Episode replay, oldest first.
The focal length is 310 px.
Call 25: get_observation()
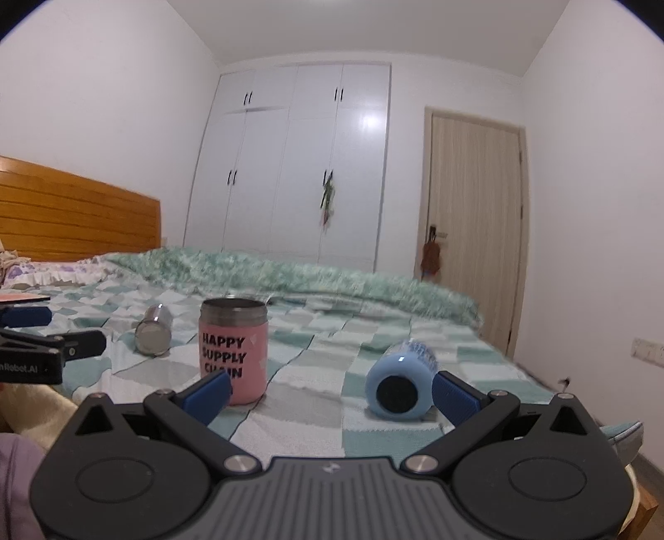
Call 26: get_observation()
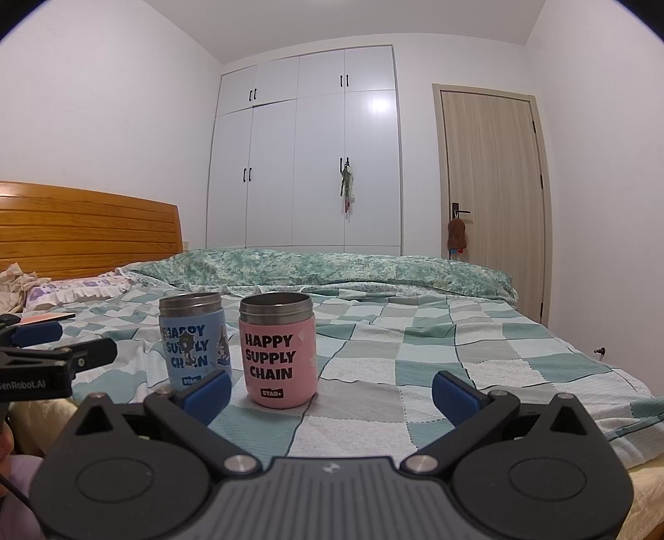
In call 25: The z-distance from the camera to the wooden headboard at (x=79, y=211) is 1.29 meters.
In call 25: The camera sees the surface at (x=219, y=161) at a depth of 2.48 meters.
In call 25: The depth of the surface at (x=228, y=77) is 2.41 meters.
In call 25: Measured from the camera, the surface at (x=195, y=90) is 2.17 meters away.
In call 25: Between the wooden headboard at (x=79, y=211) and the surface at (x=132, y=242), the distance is 0.54 meters.
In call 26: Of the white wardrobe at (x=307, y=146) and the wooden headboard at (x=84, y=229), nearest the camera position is the wooden headboard.
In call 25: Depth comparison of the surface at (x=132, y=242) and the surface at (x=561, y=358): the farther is the surface at (x=132, y=242).
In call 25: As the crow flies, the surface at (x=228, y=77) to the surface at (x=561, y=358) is 3.73 meters.
